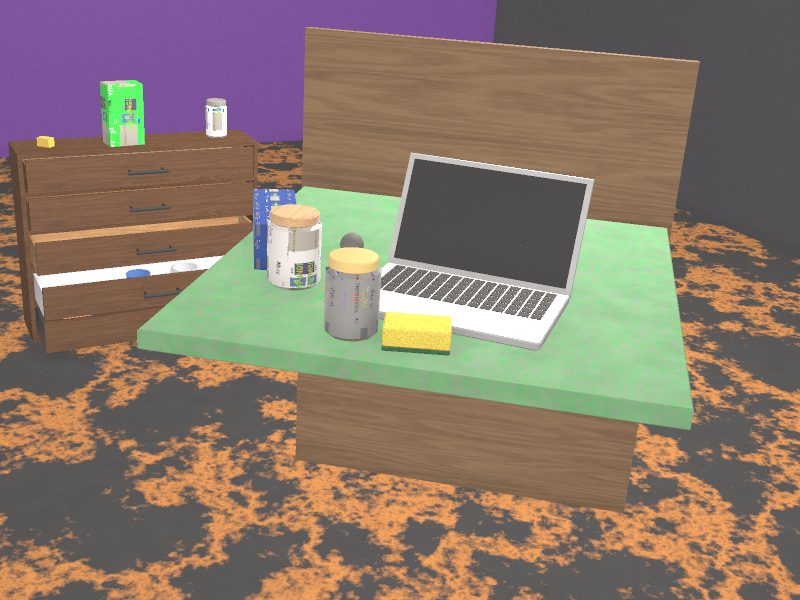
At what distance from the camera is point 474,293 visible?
1.501m

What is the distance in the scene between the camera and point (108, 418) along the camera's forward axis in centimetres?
243.8

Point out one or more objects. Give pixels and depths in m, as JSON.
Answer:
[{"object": "jar", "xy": [352, 294], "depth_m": 1.312}]

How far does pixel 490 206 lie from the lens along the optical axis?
1569mm

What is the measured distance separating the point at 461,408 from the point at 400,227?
2.239ft

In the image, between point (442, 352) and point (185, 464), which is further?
point (185, 464)

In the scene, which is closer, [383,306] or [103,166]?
[383,306]

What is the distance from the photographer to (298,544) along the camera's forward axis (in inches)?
79.20

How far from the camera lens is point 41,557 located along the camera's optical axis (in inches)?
75.78

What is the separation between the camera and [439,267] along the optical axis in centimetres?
158.3

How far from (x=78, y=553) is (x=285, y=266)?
2.782 feet

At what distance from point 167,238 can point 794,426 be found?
1.782 metres

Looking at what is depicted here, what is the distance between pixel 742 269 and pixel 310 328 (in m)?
2.785

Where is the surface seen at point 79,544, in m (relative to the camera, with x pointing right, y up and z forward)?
(-0.636, -0.485, 1.969)

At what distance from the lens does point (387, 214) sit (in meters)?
1.894

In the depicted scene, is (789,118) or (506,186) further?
(789,118)

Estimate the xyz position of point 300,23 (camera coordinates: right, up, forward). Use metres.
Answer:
(-0.508, 1.412, 5.069)

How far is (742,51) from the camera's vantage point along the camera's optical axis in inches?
160.05
